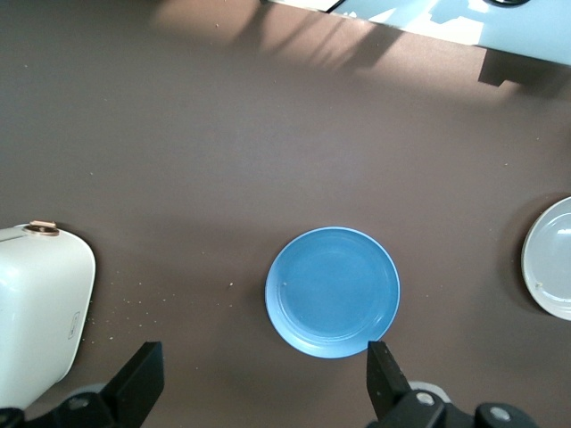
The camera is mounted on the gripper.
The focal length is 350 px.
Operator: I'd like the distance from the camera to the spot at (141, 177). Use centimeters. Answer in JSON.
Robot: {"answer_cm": 50.1}
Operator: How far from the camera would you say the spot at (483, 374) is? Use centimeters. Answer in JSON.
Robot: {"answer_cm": 56.1}
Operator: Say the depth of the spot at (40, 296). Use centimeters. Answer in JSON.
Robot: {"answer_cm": 37.8}
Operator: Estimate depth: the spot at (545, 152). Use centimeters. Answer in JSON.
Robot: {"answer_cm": 53.6}
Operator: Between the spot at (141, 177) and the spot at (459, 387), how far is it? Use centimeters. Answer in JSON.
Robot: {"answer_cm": 60.0}
